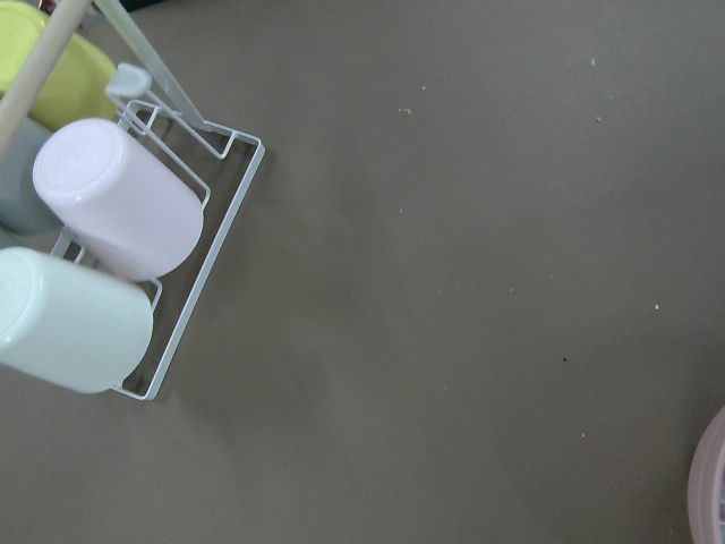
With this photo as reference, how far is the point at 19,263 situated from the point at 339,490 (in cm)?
25.4

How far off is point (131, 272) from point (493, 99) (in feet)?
1.056

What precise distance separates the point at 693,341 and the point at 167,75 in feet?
1.428

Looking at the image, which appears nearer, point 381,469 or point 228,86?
point 381,469

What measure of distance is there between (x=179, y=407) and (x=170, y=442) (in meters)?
0.026

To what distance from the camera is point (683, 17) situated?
0.459 metres

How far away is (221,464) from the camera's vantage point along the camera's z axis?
395mm

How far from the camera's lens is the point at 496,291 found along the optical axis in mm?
411

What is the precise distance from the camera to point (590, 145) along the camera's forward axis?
1.429 feet

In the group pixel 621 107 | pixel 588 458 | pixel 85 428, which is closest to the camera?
pixel 588 458

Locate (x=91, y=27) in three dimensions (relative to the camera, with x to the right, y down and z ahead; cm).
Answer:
(-26.4, -24.0, 51.0)

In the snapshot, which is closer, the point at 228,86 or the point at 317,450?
the point at 317,450

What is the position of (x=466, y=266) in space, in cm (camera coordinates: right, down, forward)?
(8.2, -0.6, 41.8)

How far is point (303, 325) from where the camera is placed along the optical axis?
0.417 m

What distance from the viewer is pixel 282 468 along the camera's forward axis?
39.0cm

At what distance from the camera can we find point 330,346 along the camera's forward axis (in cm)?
41.1

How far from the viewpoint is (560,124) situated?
1.453ft

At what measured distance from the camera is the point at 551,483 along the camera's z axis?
37.3 cm

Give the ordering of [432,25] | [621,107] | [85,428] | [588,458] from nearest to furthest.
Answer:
[588,458] → [85,428] → [621,107] → [432,25]

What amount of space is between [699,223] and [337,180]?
0.953 feet

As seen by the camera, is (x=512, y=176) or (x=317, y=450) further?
(x=512, y=176)

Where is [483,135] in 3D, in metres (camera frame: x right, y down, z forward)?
(0.102, -0.118, 0.446)

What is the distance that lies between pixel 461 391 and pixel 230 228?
22.9 cm
